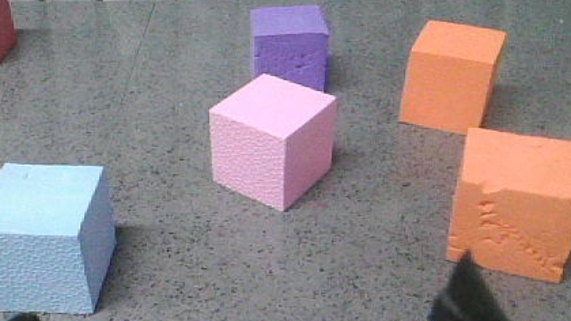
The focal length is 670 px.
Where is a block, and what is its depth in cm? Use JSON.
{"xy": [520, 192], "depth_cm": 35.9}
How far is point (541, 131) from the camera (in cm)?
50.9
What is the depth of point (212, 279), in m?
0.395
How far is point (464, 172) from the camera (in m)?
0.373
